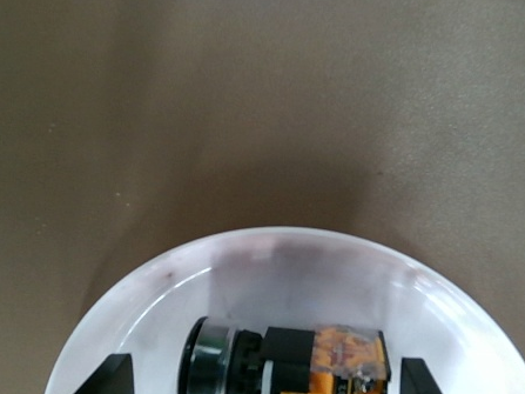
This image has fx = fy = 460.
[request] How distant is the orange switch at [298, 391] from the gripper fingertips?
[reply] 2.5 cm.
